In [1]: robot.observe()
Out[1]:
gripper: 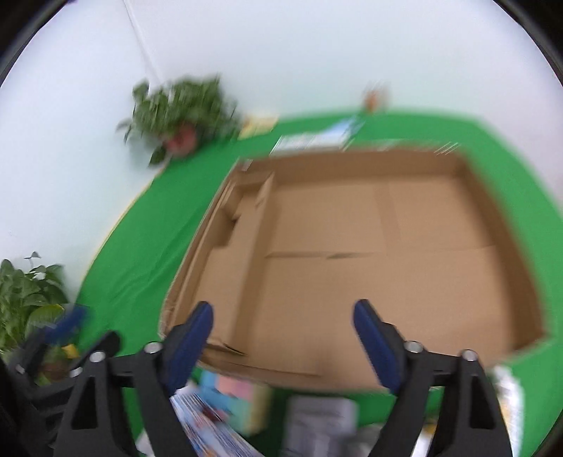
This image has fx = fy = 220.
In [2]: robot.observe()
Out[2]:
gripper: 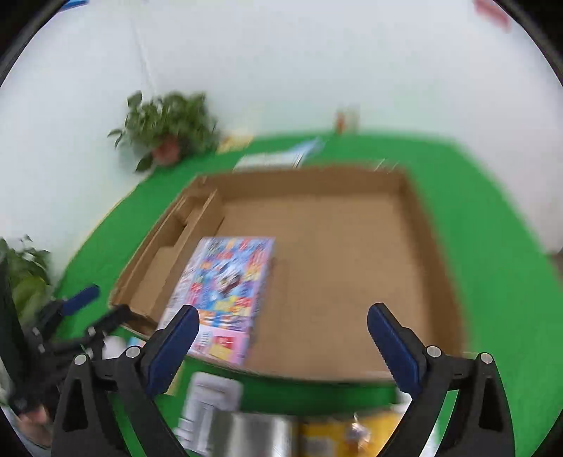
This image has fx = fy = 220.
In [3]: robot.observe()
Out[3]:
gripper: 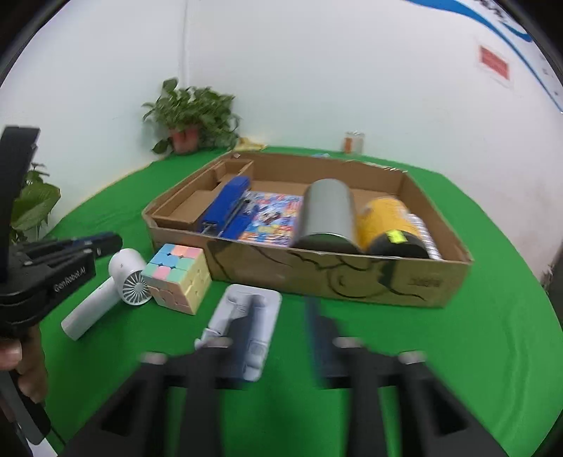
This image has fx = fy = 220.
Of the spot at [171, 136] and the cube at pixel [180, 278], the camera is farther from the spot at [171, 136].
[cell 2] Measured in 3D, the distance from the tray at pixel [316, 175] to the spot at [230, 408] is 38.3 cm.
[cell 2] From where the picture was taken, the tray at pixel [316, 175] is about 38.7 cm away.
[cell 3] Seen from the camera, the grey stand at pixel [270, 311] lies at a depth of 21.9 cm.
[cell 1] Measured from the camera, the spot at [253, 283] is 26.3 cm away.
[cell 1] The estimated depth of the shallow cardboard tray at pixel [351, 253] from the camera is 28.8 cm.
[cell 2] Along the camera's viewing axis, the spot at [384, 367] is 18.6 cm out.
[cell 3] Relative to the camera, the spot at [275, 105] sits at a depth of 82.6 cm.
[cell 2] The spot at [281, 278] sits 29.6 cm from the camera.
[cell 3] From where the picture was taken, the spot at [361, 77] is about 67.1 cm away.
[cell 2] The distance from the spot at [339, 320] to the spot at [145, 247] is 30.7 cm.
